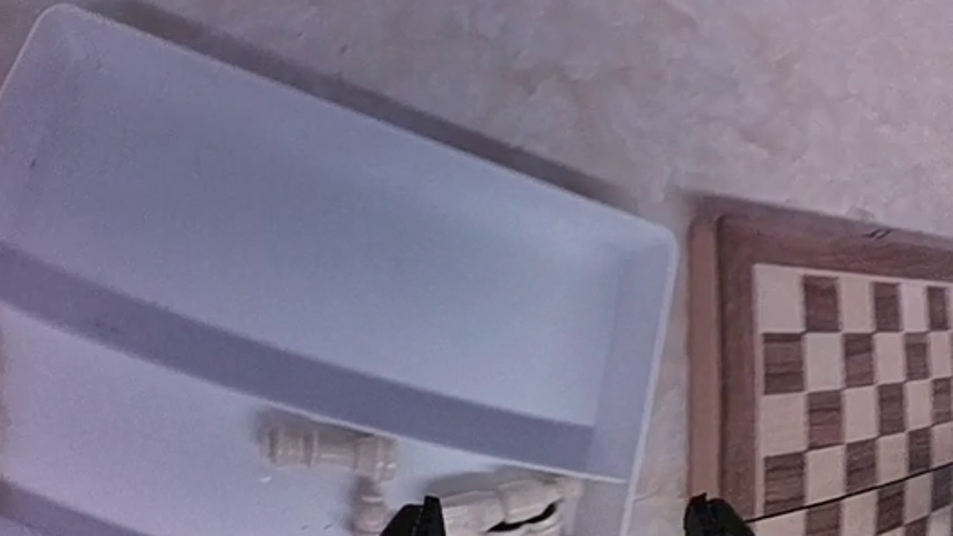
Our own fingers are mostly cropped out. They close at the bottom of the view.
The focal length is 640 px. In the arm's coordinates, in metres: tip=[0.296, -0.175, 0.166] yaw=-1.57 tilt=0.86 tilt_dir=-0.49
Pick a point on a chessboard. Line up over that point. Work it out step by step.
Chessboard: pixel (847, 366)
Where the gripper would land: (369, 452)
Gap right in the image ≈ 0.237 m
Gap up in the image ≈ 0.028 m
Image right, in the arm's axes = (cos(yaw), sin(yaw)) = (cos(-1.57), sin(-1.57)) = (0.001, -1.000)
Image up, in the arm's axes = (-sin(yaw), cos(yaw)) = (1.000, 0.001)
Move = gap right × image right + gap up × image up = 0.237 × (0.001, -1.000) + 0.028 × (1.000, 0.001) = (0.028, -0.237) m
Goal = tip + move = (0.296, -0.175) + (0.028, -0.237) = (0.324, -0.412) m
Length of the move = √(0.028² + (-0.237)²) = 0.239 m
Lined up already (within 0.02 m)? 0.239 ≥ 0.02, so no
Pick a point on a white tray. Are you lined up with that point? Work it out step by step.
White tray: pixel (214, 248)
Where the gripper would land: (369, 452)
Gap right in the image ≈ -0.061 m
Gap up in the image ≈ 0.072 m
Image right, in the arm's axes = (cos(yaw), sin(yaw)) = (cos(-1.57), sin(-1.57)) = (0.001, -1.000)
Image up, in the arm's axes = (-sin(yaw), cos(yaw)) = (1.000, 0.001)
Move = gap right × image right + gap up × image up = -0.061 × (0.001, -1.000) + 0.072 × (1.000, 0.001) = (0.072, 0.061) m
Goal = tip + move = (0.296, -0.175) + (0.072, 0.061) = (0.368, -0.114) m
Length of the move = √(0.072² + 0.061²) = 0.094 m
Lined up (within 0.02 m)? 0.094 ≥ 0.02, so no
